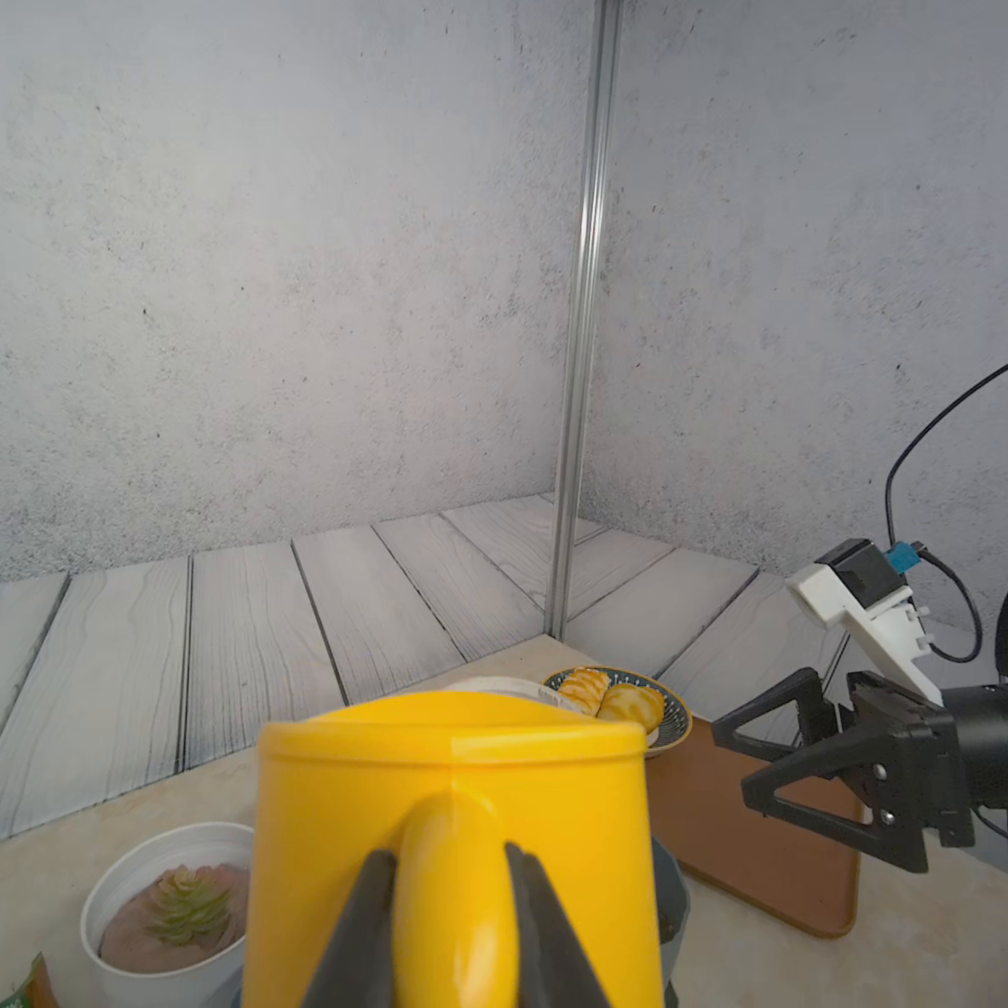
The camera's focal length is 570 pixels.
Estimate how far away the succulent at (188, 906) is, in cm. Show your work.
Actual size ≈ 5.1 cm
Edge pixels: (152, 902), (228, 911)
Size in the image = √((228 - 152)² + (911 - 902)²) = 77 px
Distance = focal length × actual size / size in the image = 570 × 5.1 / 77 = 37.8 cm
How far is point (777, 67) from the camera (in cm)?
68.1
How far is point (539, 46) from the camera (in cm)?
78.7
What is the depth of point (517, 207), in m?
0.832
